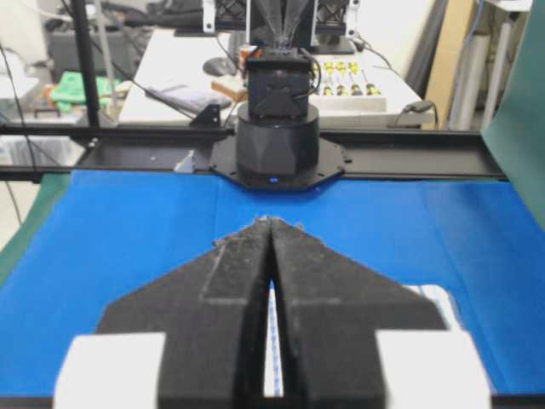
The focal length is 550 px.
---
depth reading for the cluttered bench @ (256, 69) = 70.3 centimeters
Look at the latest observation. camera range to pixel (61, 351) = 51.7 centimeters
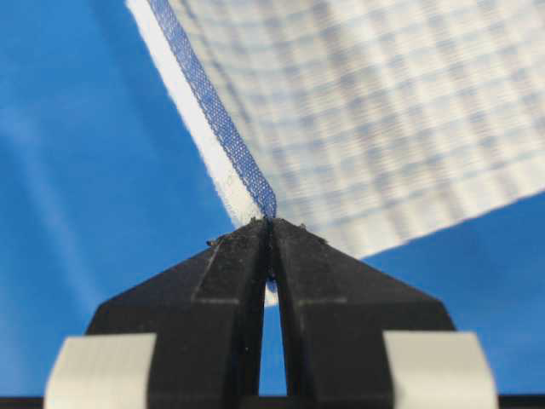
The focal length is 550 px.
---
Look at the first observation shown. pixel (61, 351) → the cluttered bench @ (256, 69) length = 40.4 centimeters
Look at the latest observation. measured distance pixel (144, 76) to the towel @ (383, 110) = 12.2 centimeters
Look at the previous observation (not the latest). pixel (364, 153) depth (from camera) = 91.3 centimeters
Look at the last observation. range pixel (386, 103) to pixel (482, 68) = 5.1 centimeters
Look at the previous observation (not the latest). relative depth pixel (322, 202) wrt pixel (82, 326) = 21.8 centimeters
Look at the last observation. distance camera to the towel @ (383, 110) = 27.3 centimeters
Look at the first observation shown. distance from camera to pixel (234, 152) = 87.1 centimeters
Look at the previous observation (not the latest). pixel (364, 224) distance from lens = 71.9 centimeters
